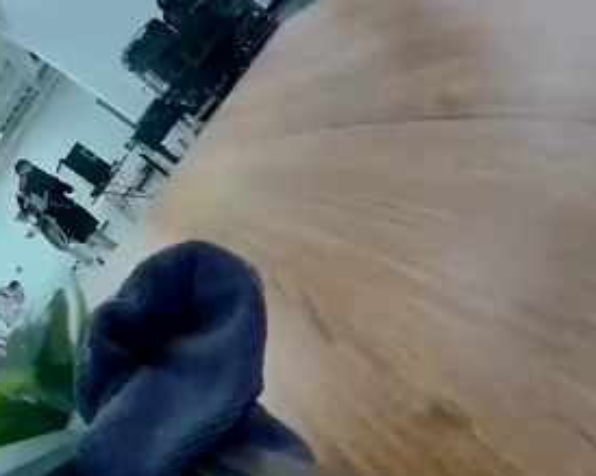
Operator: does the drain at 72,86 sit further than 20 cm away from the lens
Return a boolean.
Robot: No drain in view, so I can't say.
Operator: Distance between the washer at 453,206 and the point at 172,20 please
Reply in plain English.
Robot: I don't see any washer in this image.
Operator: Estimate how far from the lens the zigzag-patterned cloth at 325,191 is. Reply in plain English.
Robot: I can't spot any zigzag-patterned cloth.
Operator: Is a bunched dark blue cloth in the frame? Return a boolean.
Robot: True
